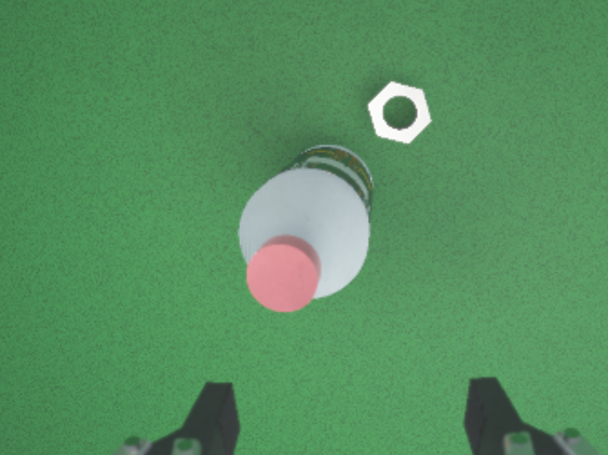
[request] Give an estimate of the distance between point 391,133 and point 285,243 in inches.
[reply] 7
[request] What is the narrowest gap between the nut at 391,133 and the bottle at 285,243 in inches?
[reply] 1
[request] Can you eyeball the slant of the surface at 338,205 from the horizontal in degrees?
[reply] 60
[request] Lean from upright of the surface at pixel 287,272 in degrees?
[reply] 90
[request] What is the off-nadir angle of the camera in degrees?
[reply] 19
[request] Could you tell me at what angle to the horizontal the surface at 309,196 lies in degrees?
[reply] 60
